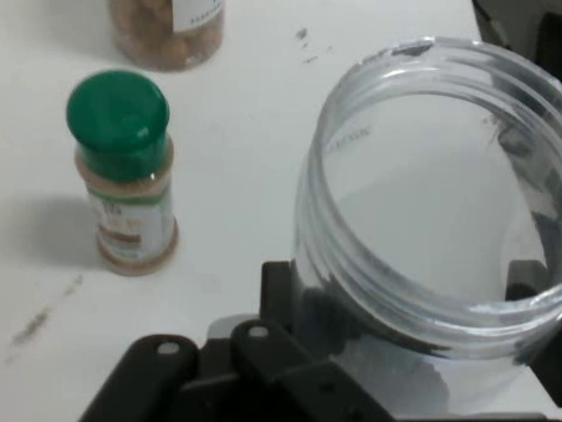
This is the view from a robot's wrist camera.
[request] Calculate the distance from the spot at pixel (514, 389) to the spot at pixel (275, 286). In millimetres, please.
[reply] 198 mm
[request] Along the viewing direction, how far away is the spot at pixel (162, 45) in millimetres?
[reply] 393 mm
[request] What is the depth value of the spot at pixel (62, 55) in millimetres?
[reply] 408 mm
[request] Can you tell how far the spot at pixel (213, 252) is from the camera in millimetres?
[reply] 356 mm
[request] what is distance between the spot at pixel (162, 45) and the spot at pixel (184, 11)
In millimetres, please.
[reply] 27 mm
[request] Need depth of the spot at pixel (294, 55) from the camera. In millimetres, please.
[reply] 424 mm
